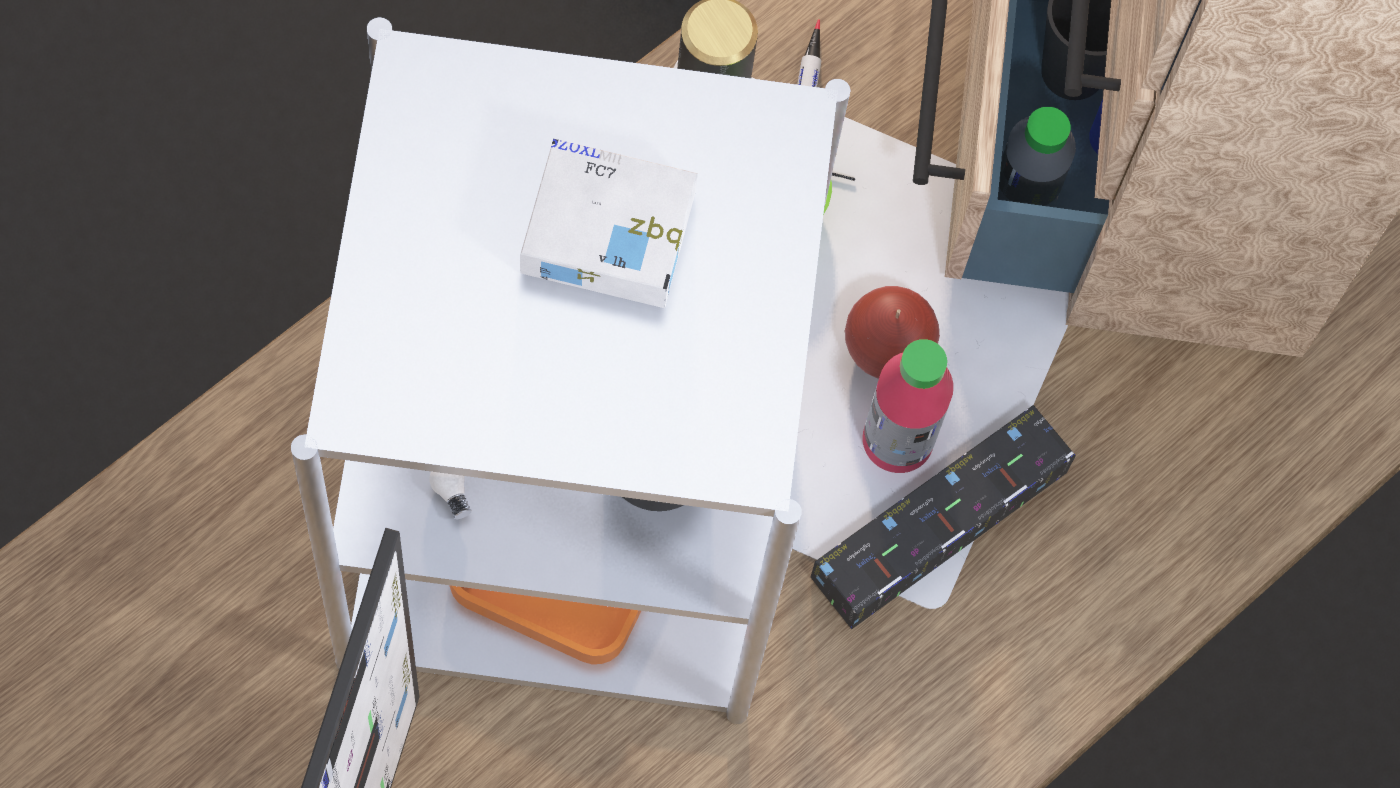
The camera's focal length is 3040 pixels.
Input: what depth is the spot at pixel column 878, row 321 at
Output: about 2.11 m
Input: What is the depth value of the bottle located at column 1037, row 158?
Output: about 2.12 m
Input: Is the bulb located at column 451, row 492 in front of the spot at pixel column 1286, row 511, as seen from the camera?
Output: yes
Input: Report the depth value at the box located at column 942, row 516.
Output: about 2.08 m
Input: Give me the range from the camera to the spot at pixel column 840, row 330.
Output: about 2.17 m
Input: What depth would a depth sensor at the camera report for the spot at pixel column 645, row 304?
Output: about 1.70 m
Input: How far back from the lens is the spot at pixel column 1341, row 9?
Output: about 1.72 m
